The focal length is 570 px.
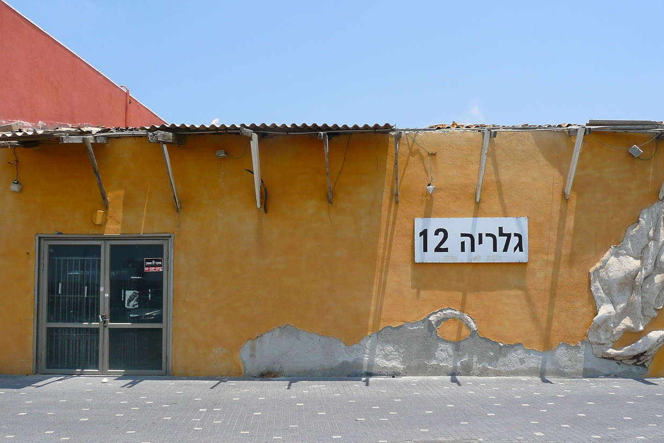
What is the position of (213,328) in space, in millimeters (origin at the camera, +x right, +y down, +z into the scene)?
(-2161, 1949, 10260)

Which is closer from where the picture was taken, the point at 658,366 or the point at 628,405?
the point at 628,405

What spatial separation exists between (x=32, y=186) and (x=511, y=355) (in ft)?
30.5

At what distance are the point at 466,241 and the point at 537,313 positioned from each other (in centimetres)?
181

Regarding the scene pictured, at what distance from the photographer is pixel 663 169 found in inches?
406

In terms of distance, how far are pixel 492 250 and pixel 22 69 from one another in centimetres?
973

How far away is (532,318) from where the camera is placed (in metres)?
10.1

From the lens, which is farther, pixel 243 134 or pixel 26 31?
pixel 26 31

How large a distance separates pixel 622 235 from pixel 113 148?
946 cm

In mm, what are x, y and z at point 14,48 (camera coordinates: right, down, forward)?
(-6139, -3330, 11074)

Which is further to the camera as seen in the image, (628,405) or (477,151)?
(477,151)

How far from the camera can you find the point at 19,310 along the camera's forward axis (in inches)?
410

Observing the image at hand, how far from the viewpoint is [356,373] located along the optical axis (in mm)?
10152

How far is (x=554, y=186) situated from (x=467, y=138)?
179 centimetres

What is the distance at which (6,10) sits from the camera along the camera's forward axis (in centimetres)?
1091

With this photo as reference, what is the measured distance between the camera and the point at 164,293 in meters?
10.4

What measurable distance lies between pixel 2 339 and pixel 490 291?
898cm

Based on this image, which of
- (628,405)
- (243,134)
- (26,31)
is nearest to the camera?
(628,405)

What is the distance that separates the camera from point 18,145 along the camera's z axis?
1002cm

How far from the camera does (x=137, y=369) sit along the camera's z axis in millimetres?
10360

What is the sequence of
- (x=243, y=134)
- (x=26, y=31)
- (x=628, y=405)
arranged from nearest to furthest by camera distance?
1. (x=628, y=405)
2. (x=243, y=134)
3. (x=26, y=31)

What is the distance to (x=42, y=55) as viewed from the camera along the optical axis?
1192cm

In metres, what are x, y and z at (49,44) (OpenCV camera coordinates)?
(-5.99, -3.76, 12.15)
